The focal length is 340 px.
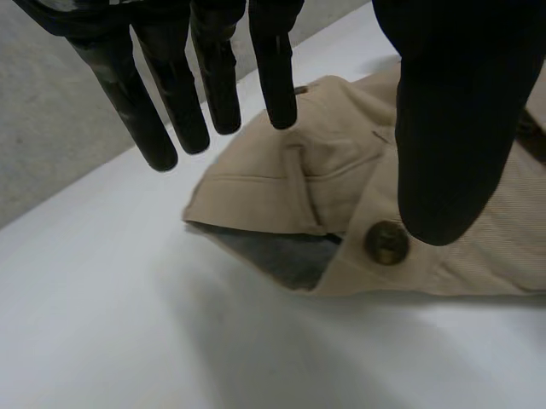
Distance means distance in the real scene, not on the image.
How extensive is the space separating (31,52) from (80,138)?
14.3 cm

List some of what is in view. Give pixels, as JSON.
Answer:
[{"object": "round dull-metal button", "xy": [385, 241]}]

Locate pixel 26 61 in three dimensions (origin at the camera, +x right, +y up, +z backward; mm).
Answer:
(-383, 226, -514)

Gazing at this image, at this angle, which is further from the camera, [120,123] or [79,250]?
[120,123]

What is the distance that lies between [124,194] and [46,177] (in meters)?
0.18

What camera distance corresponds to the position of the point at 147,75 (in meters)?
0.61

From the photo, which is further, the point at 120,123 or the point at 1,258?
the point at 120,123

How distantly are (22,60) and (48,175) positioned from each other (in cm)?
18.2

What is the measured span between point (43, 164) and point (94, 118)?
11.5 cm

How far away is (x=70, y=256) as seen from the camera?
425 millimetres

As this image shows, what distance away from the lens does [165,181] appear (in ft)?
1.60

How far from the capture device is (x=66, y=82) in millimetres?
550

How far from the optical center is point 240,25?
2.264 ft

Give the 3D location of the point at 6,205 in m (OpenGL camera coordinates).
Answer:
(-0.441, 0.003, -0.548)

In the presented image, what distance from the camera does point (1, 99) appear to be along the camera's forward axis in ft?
1.67

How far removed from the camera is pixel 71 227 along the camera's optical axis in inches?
18.81

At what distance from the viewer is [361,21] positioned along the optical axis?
0.75m
